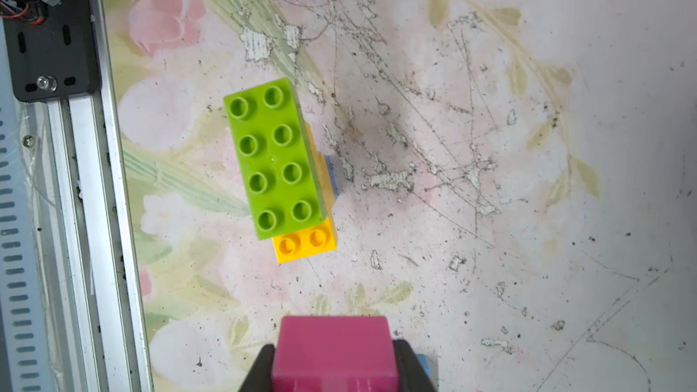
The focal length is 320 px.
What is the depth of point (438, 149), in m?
0.251
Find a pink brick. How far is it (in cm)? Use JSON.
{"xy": [335, 369], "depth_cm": 7.9}
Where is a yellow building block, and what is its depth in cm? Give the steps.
Location: (312, 241)
Edge pixels: (274, 248), (336, 231)
Span in pixels = √((336 - 274)² + (248 - 231)²) = 64 px
Real span ≈ 3.2 cm
Depth = focal length × real span / span in pixels = 320 × 3.2 / 64 = 16.0 cm
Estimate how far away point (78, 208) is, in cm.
27.9
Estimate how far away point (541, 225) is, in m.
0.247
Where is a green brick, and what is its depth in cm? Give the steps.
Location: (264, 110)
Edge pixels: (239, 167), (310, 149)
Span in pixels = √((310 - 239)² + (167 - 149)²) = 73 px
Real span ≈ 3.3 cm
Depth = focal length × real span / span in pixels = 320 × 3.3 / 73 = 14.5 cm
